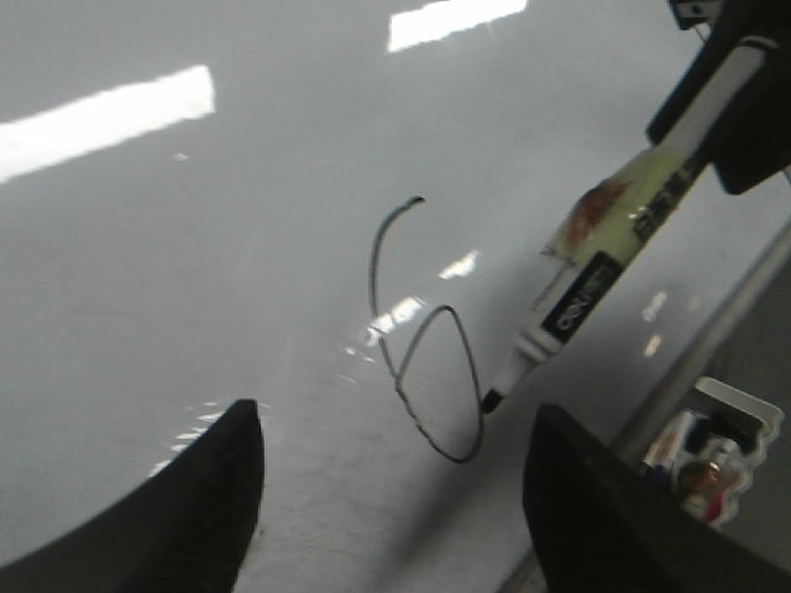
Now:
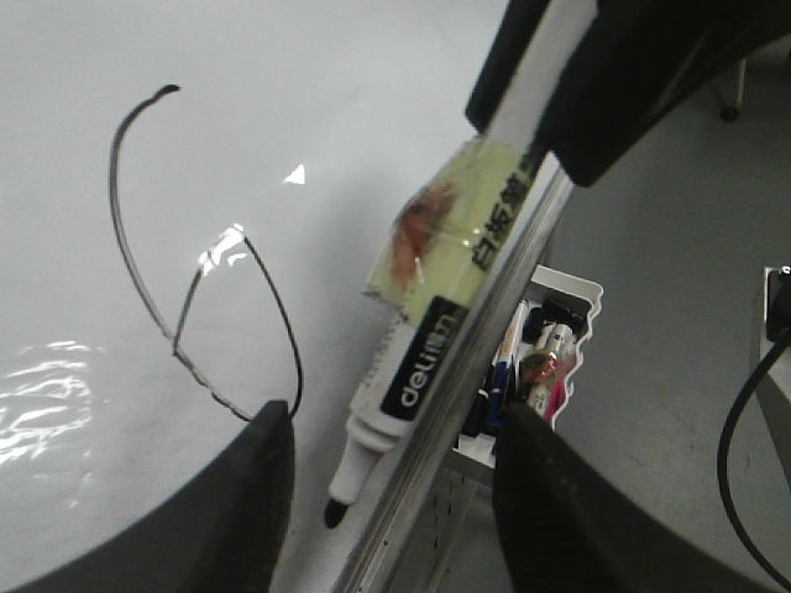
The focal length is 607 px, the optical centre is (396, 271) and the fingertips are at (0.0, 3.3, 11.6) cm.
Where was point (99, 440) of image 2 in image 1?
[343, 440]
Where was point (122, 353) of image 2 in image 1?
[364, 382]
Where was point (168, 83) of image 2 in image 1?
[416, 195]
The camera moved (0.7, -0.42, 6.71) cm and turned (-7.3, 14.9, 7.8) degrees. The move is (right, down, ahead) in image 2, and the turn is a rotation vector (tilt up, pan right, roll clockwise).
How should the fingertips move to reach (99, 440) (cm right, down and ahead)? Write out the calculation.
Same point in image 1: (343, 440)
Lens distortion: small
Without the rotation = (343, 440) rotated by (7.3, -14.9, -7.8) degrees = (200, 382)
Disparity in x = 200 - 99 = 101 px
Pixels from centre = 200 - 396 = -196 px
Depth = (focal length * move right - pixels from centre * move ahead) / disparity = (607 * 0.7 - (-196) * 6.71) / 101 = (424.9 - (-1315.16)) / 101 = 1740.06 / 101 = 17.2 cm
Right of the camera = (x - centre x) * depth / focal length = (99 - 396) * 17.2 / 607 = -8.4 cm
Down from the camera = (y - centre y) * depth / focal length = (440 - 271) * 17.2 / 607 = 4.8 cm
Offset = (right, down, depth) - fingertips = (-8.4, 4.8, 17.2) - (0.0, 3.3, 11.6) = (-8.4, 1.5, 5.6) cm
Is that point where the fingertips would close? no
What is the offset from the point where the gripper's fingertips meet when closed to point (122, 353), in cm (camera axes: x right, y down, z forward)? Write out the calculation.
Same point in image 1: (364, 382)
Lens distortion: small
Without the rotation = (364, 382) rotated by (7.3, -14.9, -7.8) degrees = (213, 321)
Disparity in x = 213 - 122 = 91 px
Pixels from centre = 213 - 396 = -183 px
Depth = (focal length * move right - pixels from centre * move ahead) / disparity = (607 * 0.7 - (-183) * 6.71) / 91 = (424.9 - (-1227.93)) / 91 = 1652.83 / 91 = 18.2 cm
Right of the camera = (x - centre x) * depth / focal length = (122 - 396) * 18.2 / 607 = -8.2 cm
Down from the camera = (y - centre y) * depth / focal length = (353 - 271) * 18.2 / 607 = 2.5 cm
Offset = (right, down, depth) - fingertips = (-8.2, 2.5, 18.2) - (0.0, 3.3, 11.6) = (-8.2, -0.8, 6.6) cm
Is that point where the fingertips would close? no
